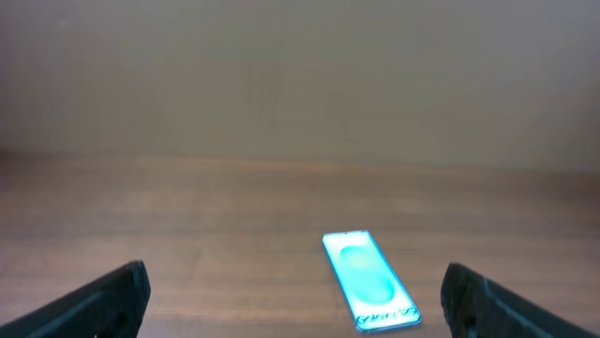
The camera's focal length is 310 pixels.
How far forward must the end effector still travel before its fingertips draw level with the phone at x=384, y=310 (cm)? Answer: The phone at x=384, y=310 is 14.8 cm ahead.
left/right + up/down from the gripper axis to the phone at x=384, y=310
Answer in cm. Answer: The gripper should go 8.8 cm right and 19.7 cm down.
